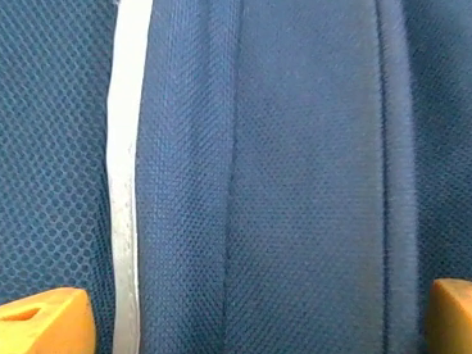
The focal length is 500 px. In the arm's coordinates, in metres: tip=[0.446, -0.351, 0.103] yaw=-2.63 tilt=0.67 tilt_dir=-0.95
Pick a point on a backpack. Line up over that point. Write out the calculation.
Backpack: at (362, 71)
Going straight down, the gripper lands at: (262, 309)
Error right in the image ≈ 0.021 m
Error up in the image ≈ 0.046 m
Image right, in the arm's axes = (cos(yaw), sin(yaw)) = (cos(-2.63), sin(-2.63)) = (-0.872, -0.490)
Image up, in the arm's axes = (-sin(yaw), cos(yaw)) = (0.490, -0.872)
Move = error right × image right + error up × image up = 0.021 × (-0.872, -0.490) + 0.046 × (0.490, -0.872) = (0.004, -0.050) m
New position = tip + move = (0.446, -0.351) + (0.004, -0.050) = (0.450, -0.401) m
Distance to move = √(0.004² + (-0.050)²) = 0.050 m
Lined up before moving (within 0.02 m)? 0.050 ≥ 0.02, so no
